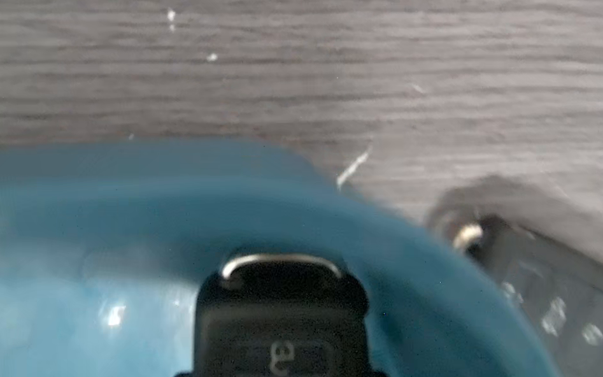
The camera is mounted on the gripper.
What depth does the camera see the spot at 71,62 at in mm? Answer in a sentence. In camera coordinates, the spot at 71,62 has a depth of 93 mm.
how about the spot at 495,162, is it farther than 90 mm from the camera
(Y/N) Y
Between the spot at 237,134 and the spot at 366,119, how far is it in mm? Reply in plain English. Straight-line distance, the spot at 366,119 to the spot at 237,134: 33 mm.
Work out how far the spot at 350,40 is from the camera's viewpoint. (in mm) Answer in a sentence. The distance between the lens and the spot at 350,40 is 102 mm.
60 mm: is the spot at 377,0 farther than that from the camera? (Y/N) Y
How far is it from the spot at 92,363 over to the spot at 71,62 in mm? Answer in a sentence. A straight line from the spot at 92,363 to the spot at 71,62 would be 75 mm long.
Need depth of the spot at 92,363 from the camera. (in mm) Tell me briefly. The camera depth at the spot at 92,363 is 115 mm.
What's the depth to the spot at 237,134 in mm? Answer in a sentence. The spot at 237,134 appears at a camera distance of 104 mm.
